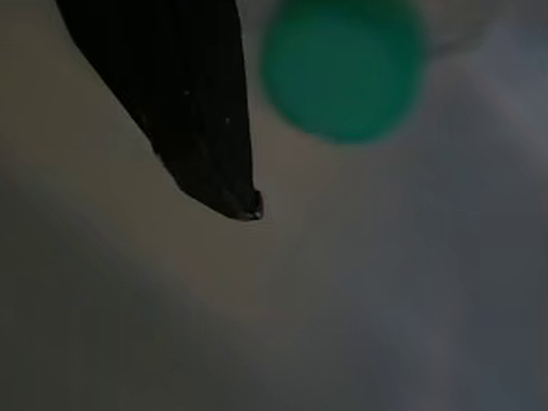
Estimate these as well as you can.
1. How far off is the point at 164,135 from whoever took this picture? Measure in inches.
about 3.6 inches
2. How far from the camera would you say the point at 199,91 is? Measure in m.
about 0.087 metres
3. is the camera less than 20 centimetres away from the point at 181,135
yes
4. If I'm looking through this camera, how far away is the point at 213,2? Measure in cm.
about 8.9 centimetres
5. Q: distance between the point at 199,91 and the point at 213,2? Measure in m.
about 0.011 metres
